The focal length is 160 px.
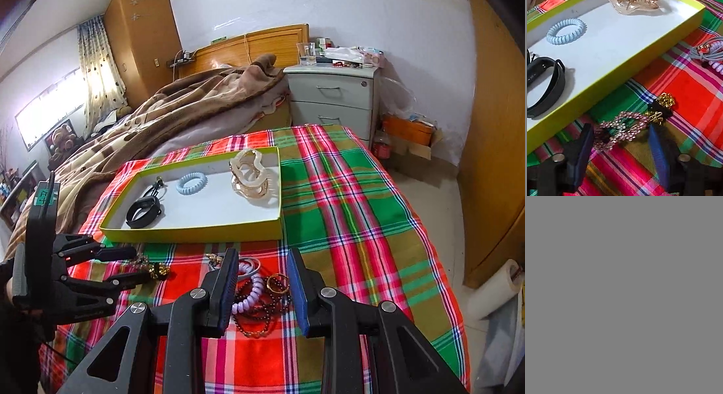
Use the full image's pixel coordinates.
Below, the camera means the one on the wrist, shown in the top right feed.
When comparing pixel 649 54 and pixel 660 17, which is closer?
pixel 649 54

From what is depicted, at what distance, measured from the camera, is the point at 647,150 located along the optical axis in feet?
0.397

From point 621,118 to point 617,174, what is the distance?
0.046 m

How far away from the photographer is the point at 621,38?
181 mm

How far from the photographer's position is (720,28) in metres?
0.187

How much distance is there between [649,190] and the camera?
0.106 metres

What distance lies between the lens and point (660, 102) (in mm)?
131

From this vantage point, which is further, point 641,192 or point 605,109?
point 605,109

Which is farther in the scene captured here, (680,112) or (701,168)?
(680,112)

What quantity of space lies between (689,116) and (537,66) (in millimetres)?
158

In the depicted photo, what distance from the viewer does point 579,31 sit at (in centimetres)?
18.7

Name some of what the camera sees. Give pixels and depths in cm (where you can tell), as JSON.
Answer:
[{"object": "pink rhinestone chain", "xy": [620, 131]}, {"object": "yellow-green tray", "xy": [597, 99], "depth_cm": 13.7}, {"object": "black wristband", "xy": [537, 83], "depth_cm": 15.7}, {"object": "blue coil tie", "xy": [566, 30]}]

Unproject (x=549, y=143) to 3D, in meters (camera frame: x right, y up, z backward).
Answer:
(-0.067, -0.042, -0.129)

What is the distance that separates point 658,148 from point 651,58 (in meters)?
0.090

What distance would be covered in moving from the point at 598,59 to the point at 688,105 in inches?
4.07

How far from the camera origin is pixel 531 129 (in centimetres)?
10.1

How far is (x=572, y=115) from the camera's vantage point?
0.127 m

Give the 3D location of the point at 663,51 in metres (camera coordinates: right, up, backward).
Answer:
(0.042, 0.049, -0.162)
